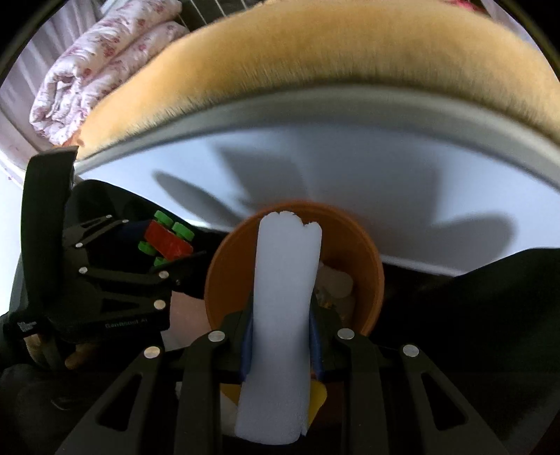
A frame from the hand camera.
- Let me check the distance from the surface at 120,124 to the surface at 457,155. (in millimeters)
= 326
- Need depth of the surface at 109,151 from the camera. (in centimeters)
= 23.6
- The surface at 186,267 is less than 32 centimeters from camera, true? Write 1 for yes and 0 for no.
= 1
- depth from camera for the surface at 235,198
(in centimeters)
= 35.6
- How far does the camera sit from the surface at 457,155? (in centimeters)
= 12.1
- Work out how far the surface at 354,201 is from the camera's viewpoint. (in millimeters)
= 254
